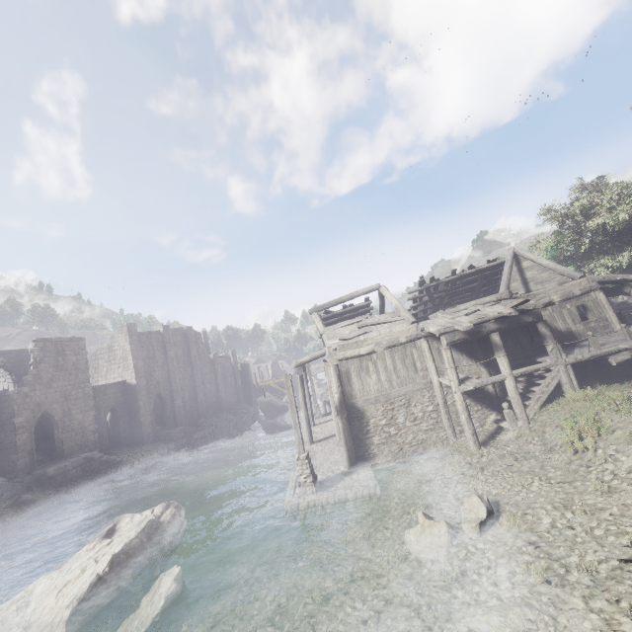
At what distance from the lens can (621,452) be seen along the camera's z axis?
358 inches

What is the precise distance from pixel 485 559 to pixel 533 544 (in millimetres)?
1149

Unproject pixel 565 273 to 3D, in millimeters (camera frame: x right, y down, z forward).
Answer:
(13747, -2368, 17422)

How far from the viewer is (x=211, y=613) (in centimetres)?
852

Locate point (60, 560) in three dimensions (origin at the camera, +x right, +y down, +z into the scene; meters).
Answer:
(-11.03, 10.56, 13.66)

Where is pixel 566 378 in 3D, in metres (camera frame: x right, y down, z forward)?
(10.77, 2.70, 13.60)

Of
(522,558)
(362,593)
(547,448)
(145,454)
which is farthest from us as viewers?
(145,454)

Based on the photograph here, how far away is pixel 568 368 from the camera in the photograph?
45.1ft

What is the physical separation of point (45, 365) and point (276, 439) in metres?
19.9

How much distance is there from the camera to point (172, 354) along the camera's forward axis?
38.8m

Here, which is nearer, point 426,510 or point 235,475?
point 426,510

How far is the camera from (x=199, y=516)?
615 inches

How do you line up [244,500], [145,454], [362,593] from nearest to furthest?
[362,593] → [244,500] → [145,454]

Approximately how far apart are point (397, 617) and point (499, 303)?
1373 centimetres

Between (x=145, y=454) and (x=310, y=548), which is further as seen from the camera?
(x=145, y=454)

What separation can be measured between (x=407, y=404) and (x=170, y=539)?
1154 centimetres

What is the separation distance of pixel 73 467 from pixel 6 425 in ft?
18.0

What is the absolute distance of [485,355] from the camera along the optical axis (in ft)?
53.0

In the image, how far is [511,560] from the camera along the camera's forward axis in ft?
23.4

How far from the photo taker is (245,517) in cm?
1435

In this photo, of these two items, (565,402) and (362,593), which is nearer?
(362,593)

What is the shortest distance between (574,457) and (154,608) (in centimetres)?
1328

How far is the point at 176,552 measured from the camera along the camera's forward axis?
11984mm
